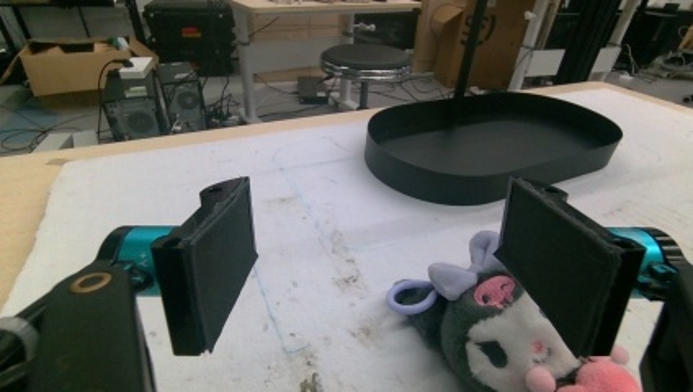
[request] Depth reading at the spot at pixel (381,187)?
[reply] About 319 mm.
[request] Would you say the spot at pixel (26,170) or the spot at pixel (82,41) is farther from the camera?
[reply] The spot at pixel (82,41), I'd say.
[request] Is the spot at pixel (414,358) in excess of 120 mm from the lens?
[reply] Yes
